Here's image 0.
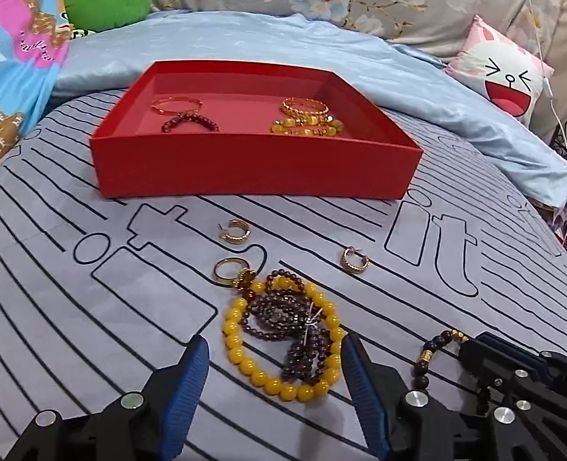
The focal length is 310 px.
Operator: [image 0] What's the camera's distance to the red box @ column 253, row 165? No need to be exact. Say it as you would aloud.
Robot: two hundred four millimetres
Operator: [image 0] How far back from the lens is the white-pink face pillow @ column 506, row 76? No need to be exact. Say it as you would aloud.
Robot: seven hundred ninety-seven millimetres
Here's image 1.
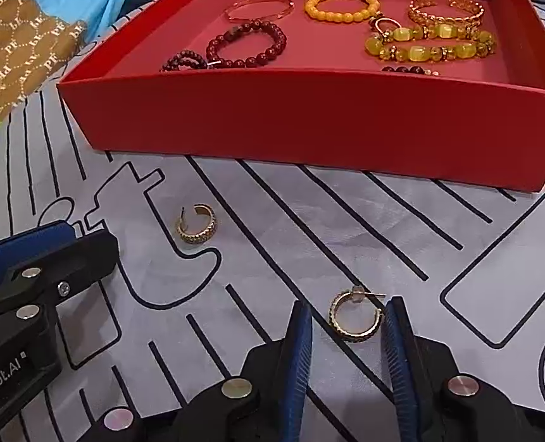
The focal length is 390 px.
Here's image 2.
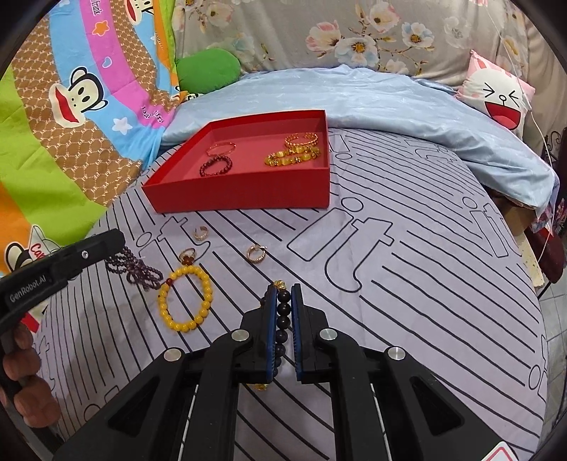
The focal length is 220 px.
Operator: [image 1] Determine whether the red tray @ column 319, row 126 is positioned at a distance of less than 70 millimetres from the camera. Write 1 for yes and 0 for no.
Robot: 0
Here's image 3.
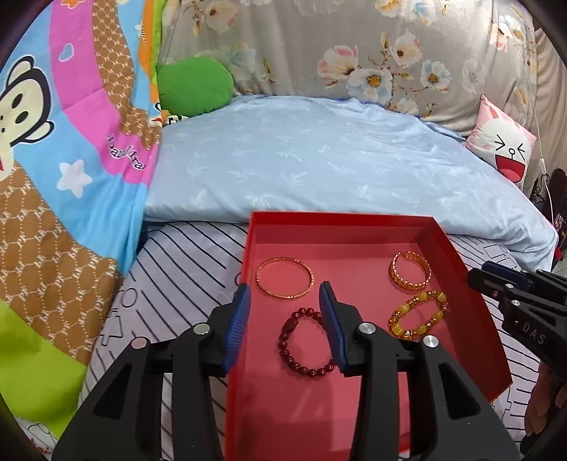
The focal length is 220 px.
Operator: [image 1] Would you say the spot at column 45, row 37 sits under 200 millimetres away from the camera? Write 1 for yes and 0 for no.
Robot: 0
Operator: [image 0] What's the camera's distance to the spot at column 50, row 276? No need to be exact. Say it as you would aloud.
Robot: one hundred forty-four millimetres
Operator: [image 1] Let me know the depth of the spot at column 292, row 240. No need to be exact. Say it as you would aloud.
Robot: one hundred fifty millimetres
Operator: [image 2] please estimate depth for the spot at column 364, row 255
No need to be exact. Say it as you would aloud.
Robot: one hundred ninety-one millimetres
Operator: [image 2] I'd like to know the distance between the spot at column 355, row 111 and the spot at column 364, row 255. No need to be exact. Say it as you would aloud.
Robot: three hundred thirty-nine millimetres
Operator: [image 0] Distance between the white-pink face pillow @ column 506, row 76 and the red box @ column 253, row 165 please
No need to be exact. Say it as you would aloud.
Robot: one thousand one hundred thirty-three millimetres
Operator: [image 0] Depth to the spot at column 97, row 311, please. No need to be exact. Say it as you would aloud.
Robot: one hundred thirty-seven millimetres
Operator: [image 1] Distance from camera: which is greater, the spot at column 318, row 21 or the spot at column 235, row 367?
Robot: the spot at column 318, row 21
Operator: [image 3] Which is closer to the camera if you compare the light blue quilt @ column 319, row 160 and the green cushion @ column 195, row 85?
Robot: the light blue quilt
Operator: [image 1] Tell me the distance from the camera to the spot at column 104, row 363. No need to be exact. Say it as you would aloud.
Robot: one hundred thirty-four millimetres
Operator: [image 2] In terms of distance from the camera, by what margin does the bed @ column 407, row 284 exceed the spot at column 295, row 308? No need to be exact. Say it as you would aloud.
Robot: seventy millimetres
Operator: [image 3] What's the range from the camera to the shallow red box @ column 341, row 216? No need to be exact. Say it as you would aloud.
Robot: two hundred forty-two millimetres
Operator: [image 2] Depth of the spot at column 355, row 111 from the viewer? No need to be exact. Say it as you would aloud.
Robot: three hundred seventy-seven millimetres
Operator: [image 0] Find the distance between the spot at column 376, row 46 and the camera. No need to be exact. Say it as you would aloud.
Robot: eight hundred eighty-five millimetres
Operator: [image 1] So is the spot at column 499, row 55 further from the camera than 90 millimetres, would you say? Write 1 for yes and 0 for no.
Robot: 1
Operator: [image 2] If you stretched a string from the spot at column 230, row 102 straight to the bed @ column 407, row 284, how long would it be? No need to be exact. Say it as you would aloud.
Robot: six hundred fifty-seven millimetres
